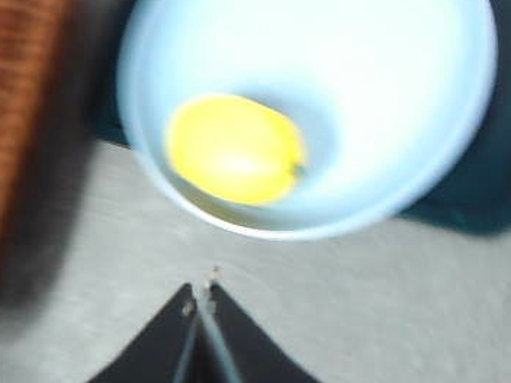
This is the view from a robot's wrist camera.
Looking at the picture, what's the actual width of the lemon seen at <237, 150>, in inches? Looks like 2.0 inches.
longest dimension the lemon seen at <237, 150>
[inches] Estimated 3.0 inches.
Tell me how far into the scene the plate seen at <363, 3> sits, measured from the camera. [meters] 0.367 meters from the camera.
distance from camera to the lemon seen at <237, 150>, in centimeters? The depth is 31.9 centimeters.
